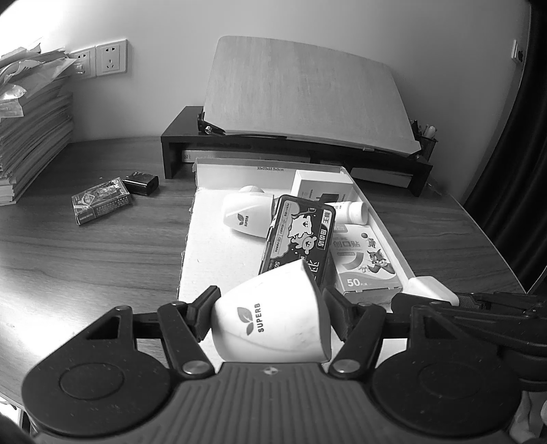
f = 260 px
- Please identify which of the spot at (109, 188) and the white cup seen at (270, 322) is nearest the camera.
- The white cup seen at (270, 322).
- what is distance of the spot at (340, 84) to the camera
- 418 mm.
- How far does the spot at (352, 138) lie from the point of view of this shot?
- 372 mm.
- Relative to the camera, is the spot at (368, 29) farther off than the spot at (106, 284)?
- Yes.
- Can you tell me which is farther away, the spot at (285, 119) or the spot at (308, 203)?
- The spot at (285, 119).
